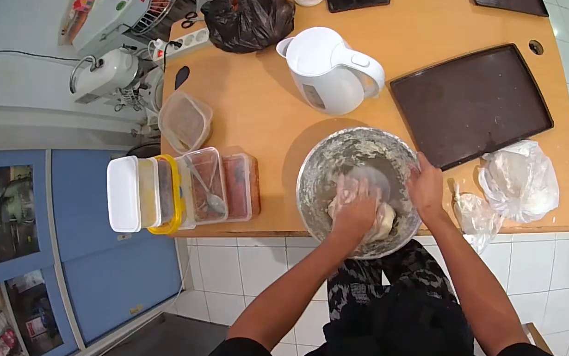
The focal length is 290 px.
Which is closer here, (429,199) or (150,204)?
(429,199)

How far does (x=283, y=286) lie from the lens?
440 millimetres

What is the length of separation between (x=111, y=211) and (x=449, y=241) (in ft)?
2.177

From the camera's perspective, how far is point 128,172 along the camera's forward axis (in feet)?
1.720

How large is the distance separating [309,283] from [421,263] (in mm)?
581

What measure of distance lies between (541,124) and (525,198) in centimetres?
23.5

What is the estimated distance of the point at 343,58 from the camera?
1.473 feet

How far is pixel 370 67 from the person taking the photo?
0.450m

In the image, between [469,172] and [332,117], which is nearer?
[469,172]

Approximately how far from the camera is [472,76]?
55.6 centimetres

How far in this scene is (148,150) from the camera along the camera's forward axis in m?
1.241

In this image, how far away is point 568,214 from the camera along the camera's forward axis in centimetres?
44.6

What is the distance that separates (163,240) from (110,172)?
1072mm

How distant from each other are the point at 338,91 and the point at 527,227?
57.0 centimetres

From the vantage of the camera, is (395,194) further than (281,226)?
No

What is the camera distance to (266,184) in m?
0.719

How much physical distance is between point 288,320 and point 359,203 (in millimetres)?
259

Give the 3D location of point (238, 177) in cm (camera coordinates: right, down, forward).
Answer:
(-11.4, -0.2, 70.6)

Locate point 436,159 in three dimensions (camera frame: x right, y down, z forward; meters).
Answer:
(0.349, -0.053, 0.598)

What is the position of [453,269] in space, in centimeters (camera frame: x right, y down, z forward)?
(26.0, 13.6, 36.8)

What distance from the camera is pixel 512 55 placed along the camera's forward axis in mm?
500
